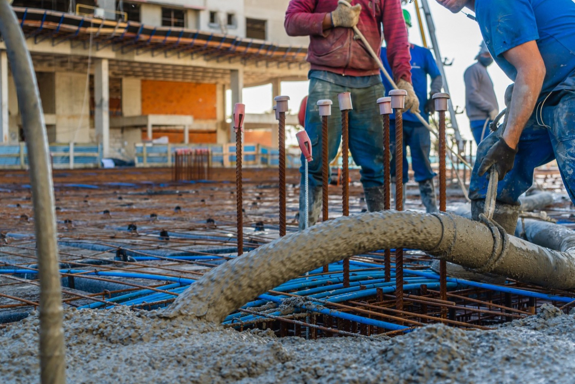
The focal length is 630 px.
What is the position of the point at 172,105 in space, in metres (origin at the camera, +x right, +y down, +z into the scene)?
(-6.06, -4.55, 33.41)

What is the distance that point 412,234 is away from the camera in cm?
250

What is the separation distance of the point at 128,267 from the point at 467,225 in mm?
2050

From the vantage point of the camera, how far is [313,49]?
4154 millimetres

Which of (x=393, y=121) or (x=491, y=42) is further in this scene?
(x=393, y=121)

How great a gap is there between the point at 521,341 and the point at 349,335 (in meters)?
0.67

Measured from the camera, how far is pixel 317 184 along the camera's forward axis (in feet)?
13.5

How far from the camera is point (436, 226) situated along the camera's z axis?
100 inches

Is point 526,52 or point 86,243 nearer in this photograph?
point 526,52

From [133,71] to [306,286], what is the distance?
28.2m

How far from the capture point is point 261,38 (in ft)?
103

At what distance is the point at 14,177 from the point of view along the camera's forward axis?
1506 centimetres

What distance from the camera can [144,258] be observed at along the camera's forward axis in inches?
165

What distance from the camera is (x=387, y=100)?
2.86 meters

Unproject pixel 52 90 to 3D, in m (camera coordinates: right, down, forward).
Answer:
(-10.36, -4.46, 28.08)

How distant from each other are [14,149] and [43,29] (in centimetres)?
551

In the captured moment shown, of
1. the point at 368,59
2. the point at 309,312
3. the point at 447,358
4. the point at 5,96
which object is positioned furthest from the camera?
the point at 5,96

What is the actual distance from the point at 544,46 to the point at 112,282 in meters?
2.34

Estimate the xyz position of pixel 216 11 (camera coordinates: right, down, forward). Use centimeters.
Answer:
(-327, -831, 2914)

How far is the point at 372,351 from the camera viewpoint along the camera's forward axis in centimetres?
188

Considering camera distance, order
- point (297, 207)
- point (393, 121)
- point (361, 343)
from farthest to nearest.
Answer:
point (297, 207) → point (393, 121) → point (361, 343)

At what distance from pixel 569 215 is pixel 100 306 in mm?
5302

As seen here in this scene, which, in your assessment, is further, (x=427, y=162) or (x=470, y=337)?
(x=427, y=162)
